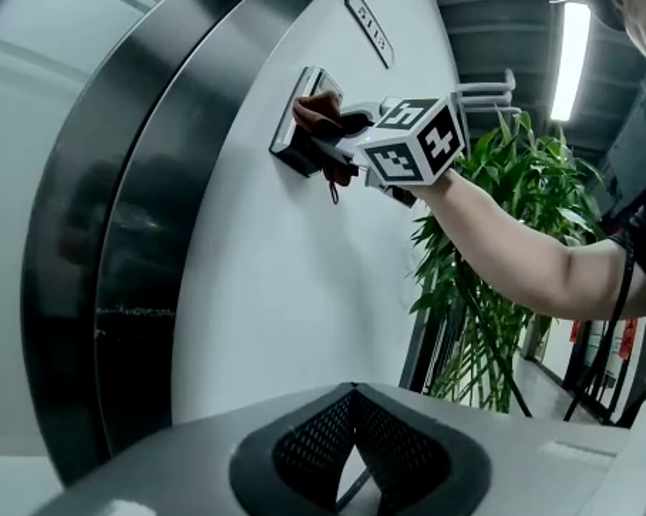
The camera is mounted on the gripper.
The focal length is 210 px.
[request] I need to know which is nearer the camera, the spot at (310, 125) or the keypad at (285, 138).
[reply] The spot at (310, 125) is closer.
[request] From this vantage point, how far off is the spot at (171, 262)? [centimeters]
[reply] Depth: 20.2 centimeters.
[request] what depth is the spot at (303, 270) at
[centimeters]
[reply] Depth: 38.7 centimeters.
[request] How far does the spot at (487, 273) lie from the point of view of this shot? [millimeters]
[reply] It's about 239 millimeters away.
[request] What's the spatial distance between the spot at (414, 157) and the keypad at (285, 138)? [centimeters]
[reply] Around 19.4 centimeters, point to point.
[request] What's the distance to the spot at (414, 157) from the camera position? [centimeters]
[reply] It's about 18.1 centimeters away.
